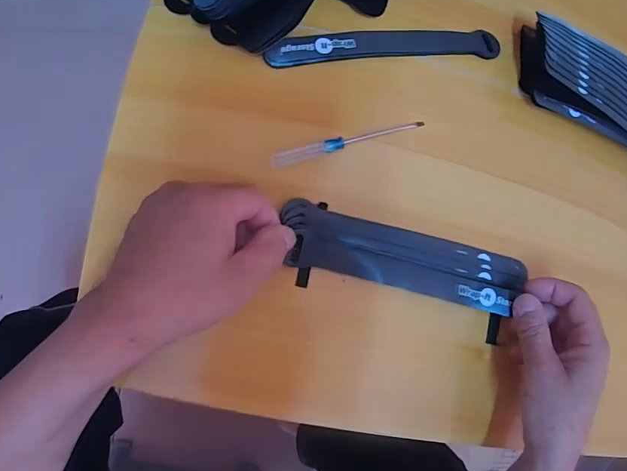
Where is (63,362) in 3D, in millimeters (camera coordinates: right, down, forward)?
(-138, 68, 225)

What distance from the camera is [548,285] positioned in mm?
318

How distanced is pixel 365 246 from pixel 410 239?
36mm

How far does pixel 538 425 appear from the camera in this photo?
0.880 ft

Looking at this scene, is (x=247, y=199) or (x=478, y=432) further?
(x=478, y=432)

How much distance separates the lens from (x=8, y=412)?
0.724ft

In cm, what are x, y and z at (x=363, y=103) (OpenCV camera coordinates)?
(3.9, -9.9, 34.1)

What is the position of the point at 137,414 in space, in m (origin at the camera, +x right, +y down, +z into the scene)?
(-0.315, 0.318, 0.751)

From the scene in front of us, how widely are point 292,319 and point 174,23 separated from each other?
9.68 inches

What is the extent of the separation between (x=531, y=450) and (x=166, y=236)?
0.277 metres

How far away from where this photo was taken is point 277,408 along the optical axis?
327 mm

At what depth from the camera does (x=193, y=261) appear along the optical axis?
9.28 inches

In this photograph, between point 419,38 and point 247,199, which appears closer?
point 247,199

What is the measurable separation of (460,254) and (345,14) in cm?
21.0

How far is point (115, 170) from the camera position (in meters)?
0.310

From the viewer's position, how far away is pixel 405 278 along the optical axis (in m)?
0.335

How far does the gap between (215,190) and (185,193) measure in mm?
17

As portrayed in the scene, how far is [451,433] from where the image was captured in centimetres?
33.6

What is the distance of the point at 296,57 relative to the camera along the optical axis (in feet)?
1.096

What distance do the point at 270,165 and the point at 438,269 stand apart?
14.3 cm
